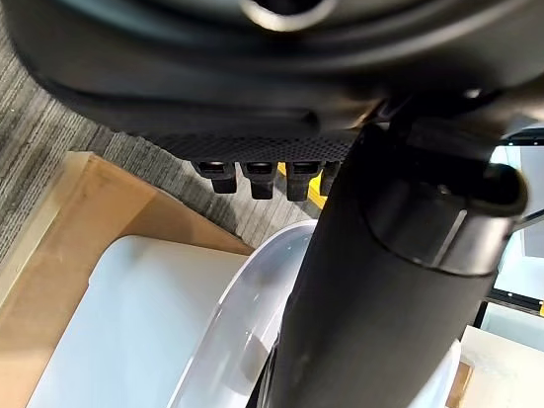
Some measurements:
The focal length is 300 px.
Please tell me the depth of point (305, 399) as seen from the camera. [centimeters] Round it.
8

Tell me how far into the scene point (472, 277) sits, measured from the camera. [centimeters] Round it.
6

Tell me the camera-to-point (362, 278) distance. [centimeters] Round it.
7

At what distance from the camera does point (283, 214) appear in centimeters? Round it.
81

